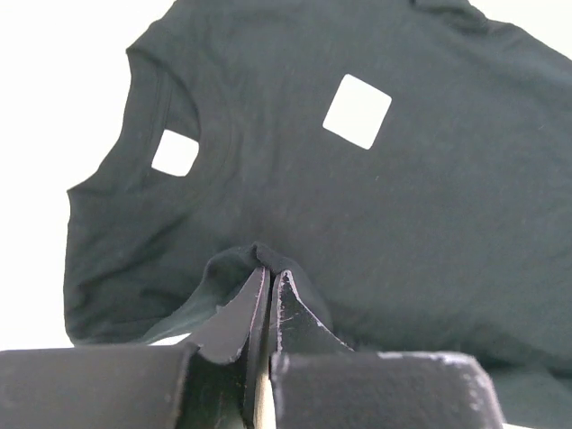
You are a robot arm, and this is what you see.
Input: Is the spot at pixel <479, 16> set back farther from the camera than the spot at pixel <29, 314>?
Output: yes
Input: how far the spot at pixel <29, 314> from the spot at pixel <393, 252>
Output: I get 12.7 inches.
Input: Now determine: the spot at pixel <94, 111> or the spot at pixel <393, 252>, which is farther from the camera?
Output: The spot at pixel <393, 252>, it's more distant.
